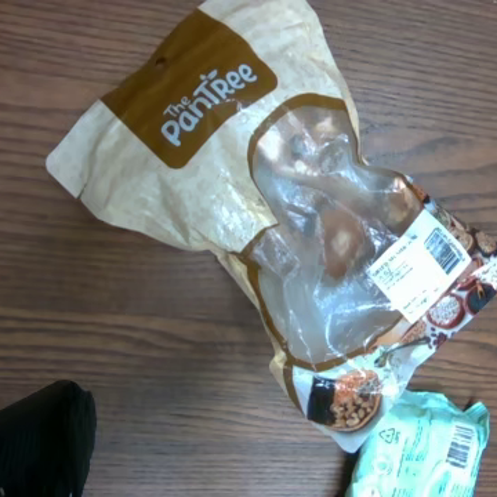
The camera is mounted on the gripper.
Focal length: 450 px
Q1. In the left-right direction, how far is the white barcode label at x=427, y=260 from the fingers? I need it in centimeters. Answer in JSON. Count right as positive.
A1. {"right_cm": 6.4}

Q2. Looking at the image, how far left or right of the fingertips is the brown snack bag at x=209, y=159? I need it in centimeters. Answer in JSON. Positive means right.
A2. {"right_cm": -4.1}

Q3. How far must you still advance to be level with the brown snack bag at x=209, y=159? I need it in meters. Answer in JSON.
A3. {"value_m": 0.125}

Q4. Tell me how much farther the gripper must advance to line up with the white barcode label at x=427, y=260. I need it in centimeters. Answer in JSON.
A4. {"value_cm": 13.6}

